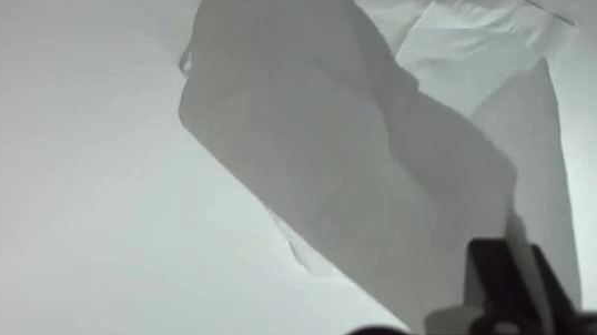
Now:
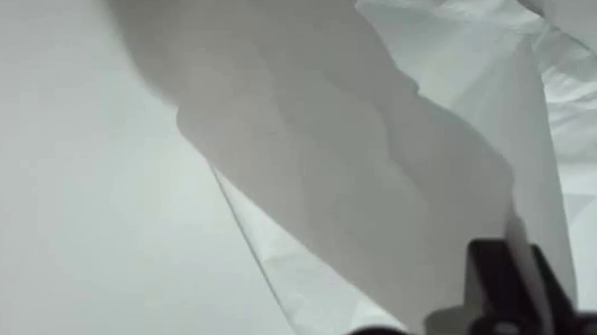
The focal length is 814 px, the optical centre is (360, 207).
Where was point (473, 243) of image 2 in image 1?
on the gripper
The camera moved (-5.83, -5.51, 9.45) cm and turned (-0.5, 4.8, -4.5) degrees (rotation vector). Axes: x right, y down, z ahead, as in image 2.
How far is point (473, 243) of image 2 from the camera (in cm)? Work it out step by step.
Same point in image 1: it moves with the camera, so can't triangulate
Depth ≈ 16.5 cm
